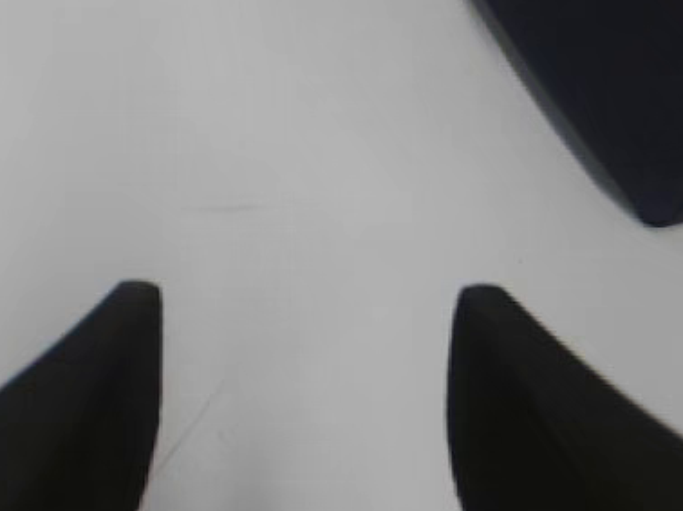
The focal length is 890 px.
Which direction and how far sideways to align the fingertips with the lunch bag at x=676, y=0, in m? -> Right: 0.155 meters.
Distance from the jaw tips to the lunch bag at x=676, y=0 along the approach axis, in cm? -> About 26.7 centimeters.
